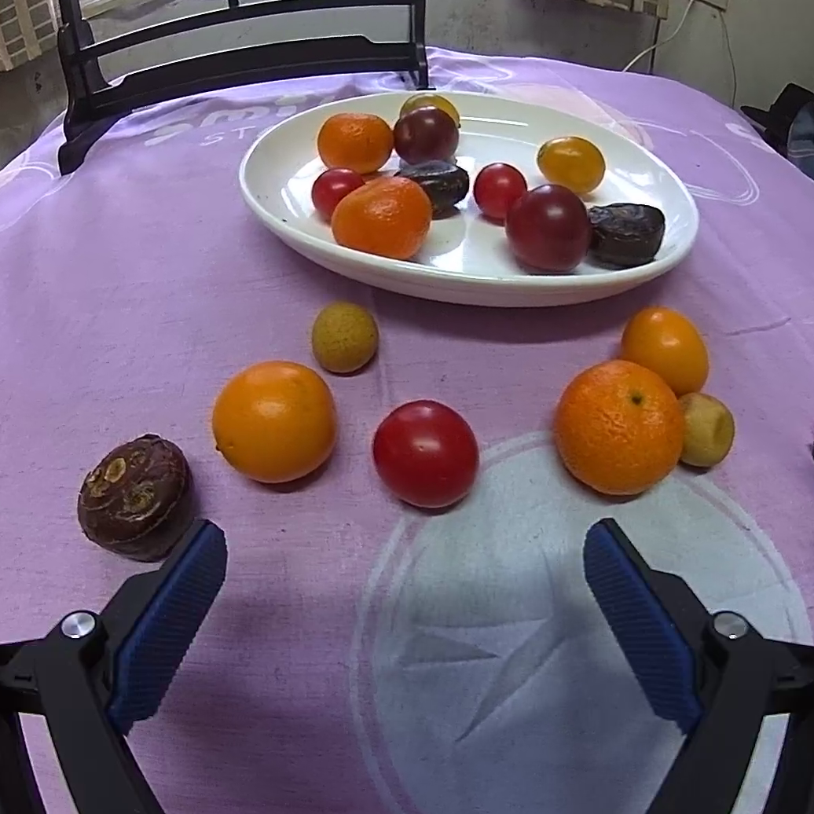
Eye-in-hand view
The width across the red tomato at (425,453) works out to 0.030 m.
The dark wooden chair at (247,60) and the red tomato at (425,453) differ in depth, and the closer of them is the red tomato.
In terms of distance to the camera, between the dark brown fruit at (134,496) and the white oval plate at (671,194) the larger belongs to the white oval plate.
